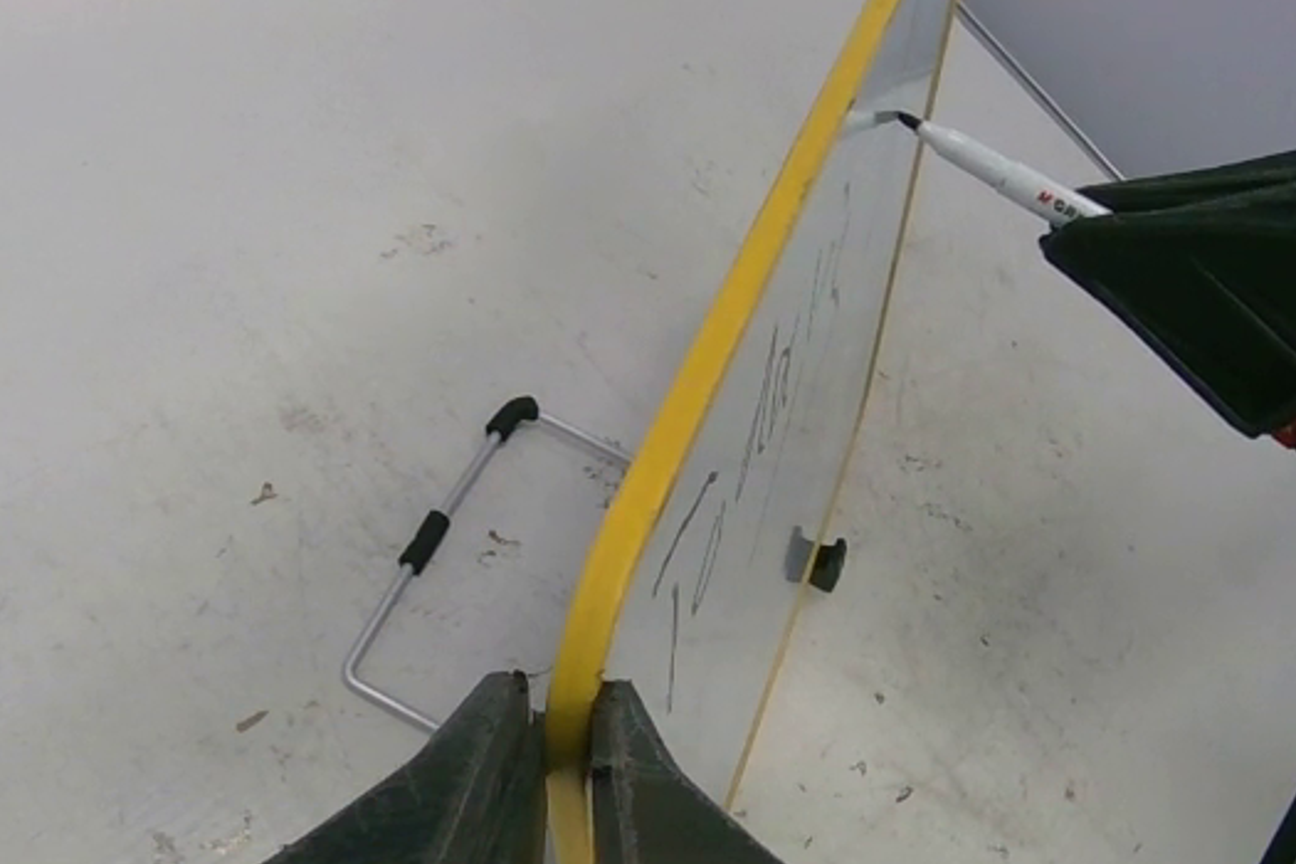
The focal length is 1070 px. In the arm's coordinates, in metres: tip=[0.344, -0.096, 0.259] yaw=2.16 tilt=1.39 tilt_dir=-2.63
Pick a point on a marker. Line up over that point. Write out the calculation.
Marker: at (1008, 176)
Going straight down, the gripper lands at: (562, 699)
Error right in the image ≈ 0.142 m
Error up in the image ≈ 0.194 m
Image right, in the arm's axes = (cos(yaw), sin(yaw)) = (cos(2.16), sin(2.16)) = (-0.556, 0.831)
Image up, in the arm's axes = (-sin(yaw), cos(yaw)) = (-0.831, -0.556)
Move = error right × image right + error up × image up = 0.142 × (-0.556, 0.831) + 0.194 × (-0.831, -0.556) = (-0.240, 0.010) m
Target = tip + move = (0.344, -0.096) + (-0.240, 0.010) = (0.104, -0.086) m
Length of the move = √((-0.240)² + 0.010²) = 0.240 m
Already lined up (within 0.02 m)? 0.240 ≥ 0.02, so no
